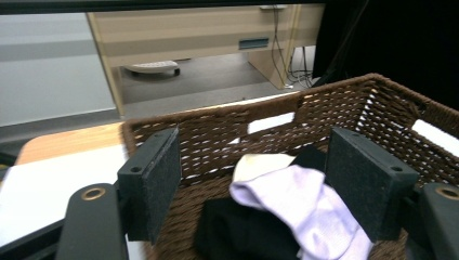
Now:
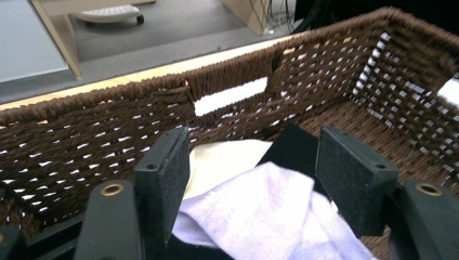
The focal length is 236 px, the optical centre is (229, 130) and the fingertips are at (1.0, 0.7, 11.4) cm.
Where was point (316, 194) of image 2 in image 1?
[326, 186]
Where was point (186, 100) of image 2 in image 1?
[244, 121]
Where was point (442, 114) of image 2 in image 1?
[416, 143]
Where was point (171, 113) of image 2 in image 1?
[235, 128]
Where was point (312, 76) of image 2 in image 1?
[324, 114]
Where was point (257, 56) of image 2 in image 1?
[288, 98]
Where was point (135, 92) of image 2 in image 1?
[220, 113]
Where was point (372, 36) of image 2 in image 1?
[365, 90]
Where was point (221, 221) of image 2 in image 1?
[265, 193]
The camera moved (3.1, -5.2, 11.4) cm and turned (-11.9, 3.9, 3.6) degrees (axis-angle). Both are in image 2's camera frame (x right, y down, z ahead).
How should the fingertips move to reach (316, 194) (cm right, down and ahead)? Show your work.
In image 1: (326, 186)
Lens distortion: small
Corrected for the turn = (326, 186) rotated by (11.9, -3.9, -3.6) degrees = (307, 130)
Disparity in y = 130 - 194 = -64 px
Pixels from centre = 130 - 130 = 0 px
Depth = (focal length * move down - pixels from centre * move ahead) / disparity = (236 * (-5.2) - 0 * 11.4) / (-64) = (-1227.2 - 0) / (-64) = -1227.2 / (-64) = 19.2 cm
Right of the camera = (x - centre x) * depth / focal length = (316 - 229) * 19.2 / 236 = 7.1 cm
Down from the camera = (y - centre y) * depth / focal length = (194 - 130) * 19.2 / 236 = 5.2 cm
From the fingertips = (right, down, depth) - fingertips = (7.1, 5.2, 19.2) - (1.0, 0.7, 11.4) = (6.1, 4.5, 7.8) cm
Would the fingertips close on that exact spot? no
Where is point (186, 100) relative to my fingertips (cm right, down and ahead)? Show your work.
In image 1: (244, 121)
Lens distortion: small
Corrected for the turn = (244, 121) rotated by (11.9, -3.9, -3.6) degrees = (226, 70)
Disparity in x = 226 - 186 = 40 px
Pixels from centre = 226 - 229 = -3 px
Depth = (focal length * move right - pixels from centre * move ahead) / disparity = (236 * 3.1 - (-3) * 11.4) / 40 = (731.6 - (-34.2)) / 40 = 765.8 / 40 = 19.1 cm
Right of the camera = (x - centre x) * depth / focal length = (186 - 229) * 19.1 / 236 = -3.5 cm
Down from the camera = (y - centre y) * depth / focal length = (100 - 130) * 19.1 / 236 = -2.4 cm
From the fingertips = (right, down, depth) - fingertips = (-3.5, -2.4, 19.1) - (1.0, 0.7, 11.4) = (-4.5, -3.1, 7.7) cm
Would the fingertips close on that exact spot? no
